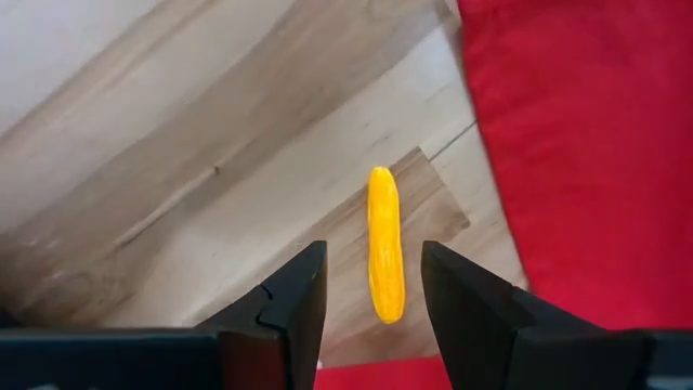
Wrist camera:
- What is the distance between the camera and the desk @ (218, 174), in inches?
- About 5 inches from the camera.
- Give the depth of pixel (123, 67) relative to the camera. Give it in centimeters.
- That's 13 centimeters.
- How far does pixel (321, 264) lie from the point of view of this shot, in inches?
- 3 inches from the camera.
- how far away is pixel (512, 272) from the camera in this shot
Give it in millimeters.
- 163 millimeters from the camera.
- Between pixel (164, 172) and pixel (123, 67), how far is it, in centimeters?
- Best guess: 4 centimeters.
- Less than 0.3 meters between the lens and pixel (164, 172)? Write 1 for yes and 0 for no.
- 1
